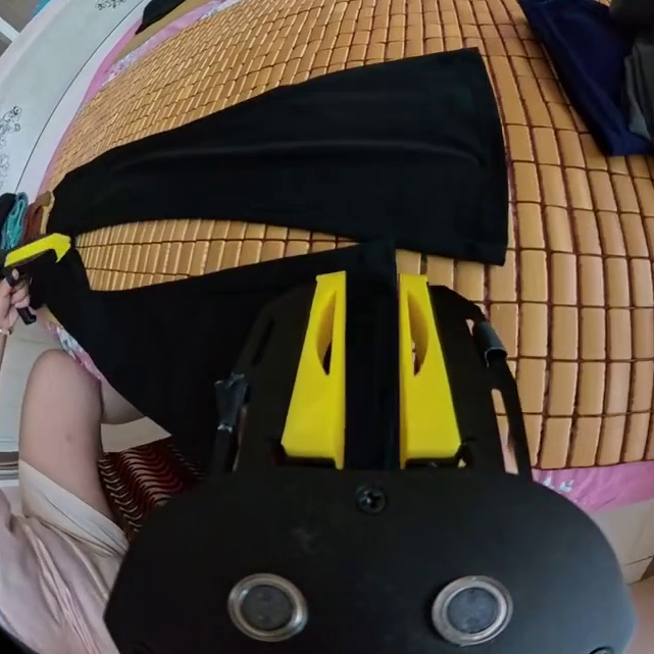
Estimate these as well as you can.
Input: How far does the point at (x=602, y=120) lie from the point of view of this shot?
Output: 122 mm
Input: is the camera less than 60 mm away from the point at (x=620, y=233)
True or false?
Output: false
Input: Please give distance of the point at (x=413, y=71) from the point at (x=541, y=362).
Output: 304 mm
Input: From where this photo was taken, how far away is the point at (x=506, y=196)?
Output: 175 mm
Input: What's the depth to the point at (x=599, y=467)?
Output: 139 mm
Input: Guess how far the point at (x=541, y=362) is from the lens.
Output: 164 mm
